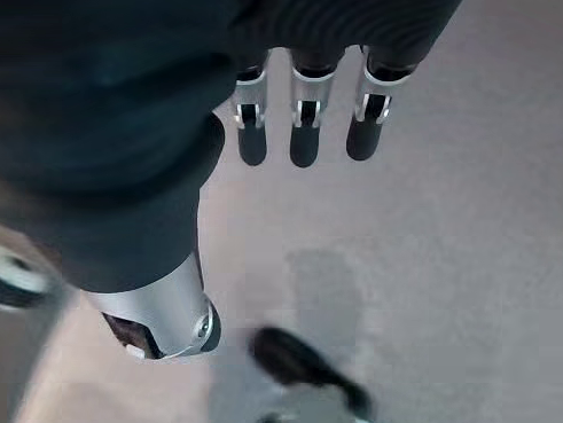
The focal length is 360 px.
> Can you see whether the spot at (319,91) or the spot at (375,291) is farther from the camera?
the spot at (375,291)
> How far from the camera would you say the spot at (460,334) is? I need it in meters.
approximately 0.514 metres
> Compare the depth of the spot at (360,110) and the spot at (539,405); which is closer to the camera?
the spot at (360,110)
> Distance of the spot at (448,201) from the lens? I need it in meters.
approximately 0.574 metres
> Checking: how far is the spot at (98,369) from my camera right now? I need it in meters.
approximately 0.554 metres
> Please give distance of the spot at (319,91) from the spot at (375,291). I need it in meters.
approximately 0.432 metres
